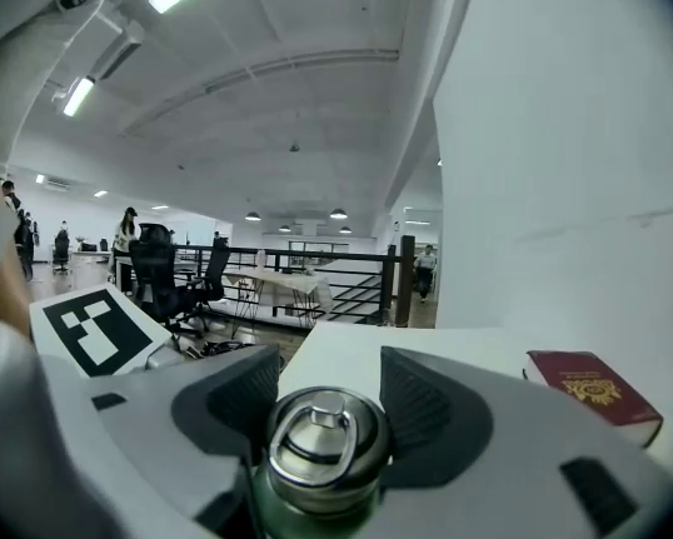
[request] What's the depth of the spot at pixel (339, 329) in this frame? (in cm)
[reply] It's roughly 52.9 cm from the lens.
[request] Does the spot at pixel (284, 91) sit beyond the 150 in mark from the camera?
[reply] No
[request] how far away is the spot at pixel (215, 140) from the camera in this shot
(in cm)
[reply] 338.3 cm, roughly.
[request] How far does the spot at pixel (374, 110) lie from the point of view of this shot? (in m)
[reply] Depth: 2.717 m.
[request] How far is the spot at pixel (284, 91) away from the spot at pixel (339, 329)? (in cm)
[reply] It comes to 364.8 cm.
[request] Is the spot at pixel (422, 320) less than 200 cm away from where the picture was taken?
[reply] No
